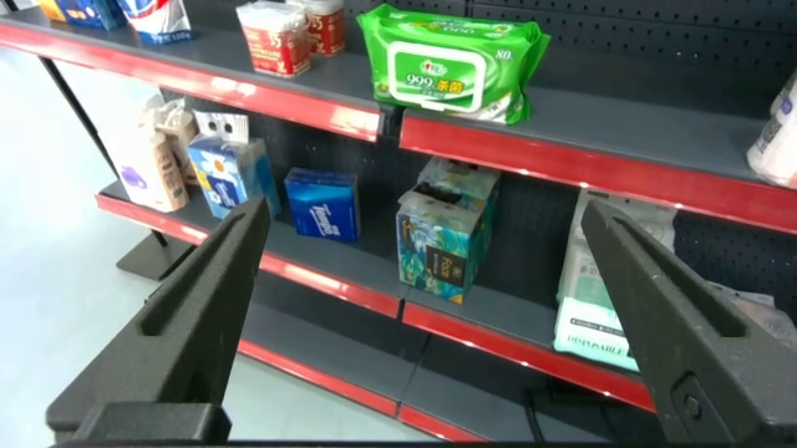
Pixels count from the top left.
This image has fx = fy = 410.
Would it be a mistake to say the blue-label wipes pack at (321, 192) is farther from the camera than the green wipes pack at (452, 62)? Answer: no
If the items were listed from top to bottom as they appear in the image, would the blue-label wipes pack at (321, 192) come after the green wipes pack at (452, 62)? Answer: yes
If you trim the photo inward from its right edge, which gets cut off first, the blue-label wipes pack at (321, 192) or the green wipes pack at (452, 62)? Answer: the green wipes pack
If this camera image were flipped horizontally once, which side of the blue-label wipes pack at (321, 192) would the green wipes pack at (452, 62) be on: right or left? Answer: left
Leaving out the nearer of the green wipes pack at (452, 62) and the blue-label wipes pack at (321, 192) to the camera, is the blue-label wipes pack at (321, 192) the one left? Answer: yes
